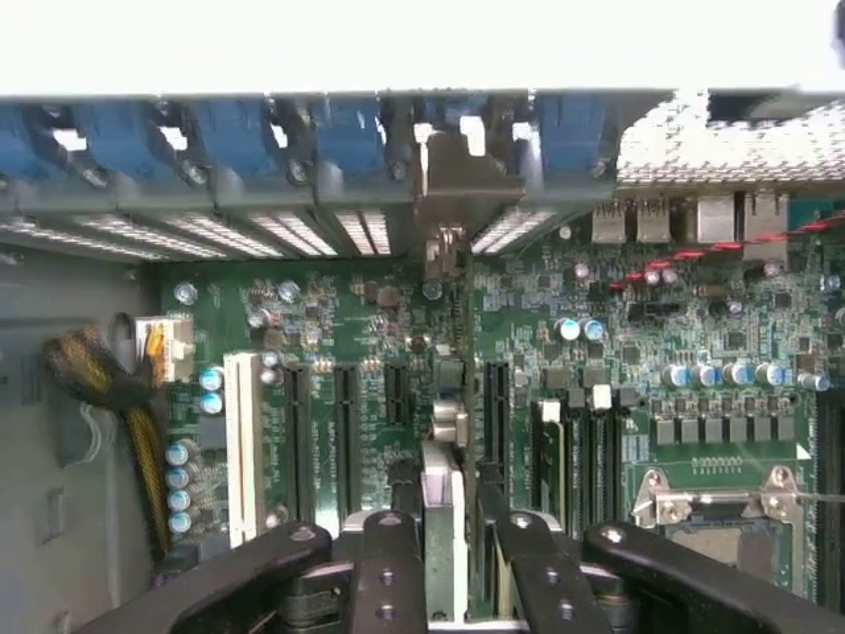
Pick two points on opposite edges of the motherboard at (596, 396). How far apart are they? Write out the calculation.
Physical size: about 26.3 cm
Endpoints: (196, 369), (816, 411)
Size in pixels = sqrt((816 - 196)^2 + (411 - 369)^2) = 621 px
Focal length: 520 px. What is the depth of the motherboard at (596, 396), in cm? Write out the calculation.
Distance = focal length * physical size / size in pixels = 520 * 26.3 / 621 = 22.0 cm
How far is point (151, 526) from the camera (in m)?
0.21
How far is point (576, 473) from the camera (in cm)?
21.6
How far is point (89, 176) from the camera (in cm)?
10.2
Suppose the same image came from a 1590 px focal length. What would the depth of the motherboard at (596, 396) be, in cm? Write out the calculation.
Distance = focal length * physical size / size in pixels = 1590 * 26.3 / 621 = 67.3 cm
